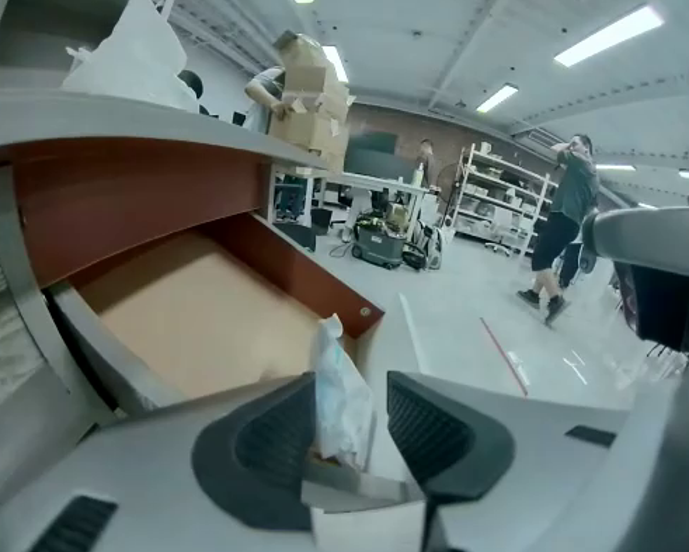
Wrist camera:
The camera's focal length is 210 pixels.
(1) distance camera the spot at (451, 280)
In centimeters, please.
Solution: The spot at (451, 280) sits about 201.2 cm away.
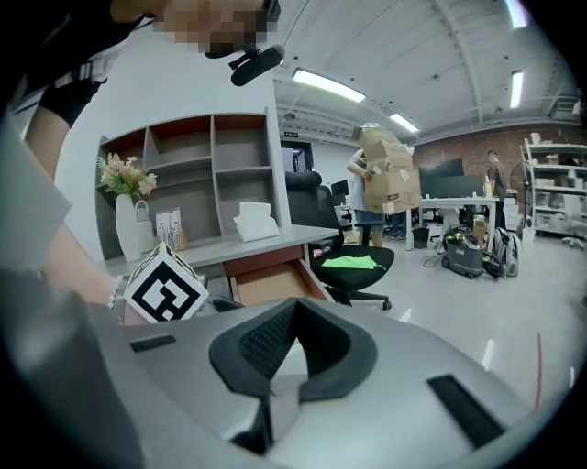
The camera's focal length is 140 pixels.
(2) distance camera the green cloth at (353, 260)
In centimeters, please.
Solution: The green cloth at (353, 260) sits about 75.9 cm away.
